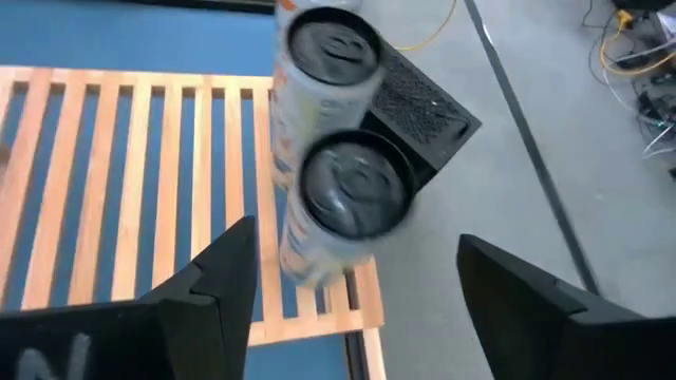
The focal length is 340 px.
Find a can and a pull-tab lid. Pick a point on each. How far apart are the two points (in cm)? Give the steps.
Can: pixel (353, 190), depth ≈ 14.5 cm
Pull-tab lid: pixel (334, 41), depth ≈ 17.5 cm
Offset in the image plane ≈ 7.7 cm
Depth offset = 17.5 − 14.5 = 3.0 cm
Straight-line distance = √(offset in the image plane² + depth offset²) = √(7.7² + 3.0²) = 8.3 cm
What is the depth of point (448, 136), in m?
0.90
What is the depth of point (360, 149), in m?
0.15
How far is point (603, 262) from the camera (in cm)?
145.6
